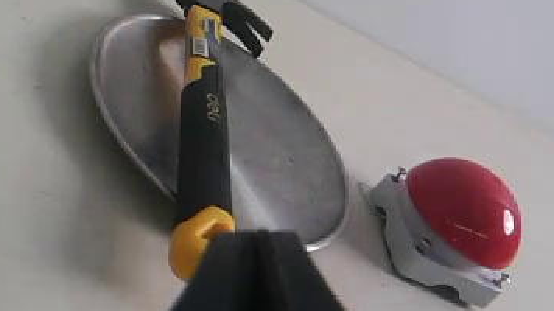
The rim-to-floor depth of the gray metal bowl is 14 mm.
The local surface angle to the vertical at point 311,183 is 73°.
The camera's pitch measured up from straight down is 59°.
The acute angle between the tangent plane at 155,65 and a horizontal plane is 8°.
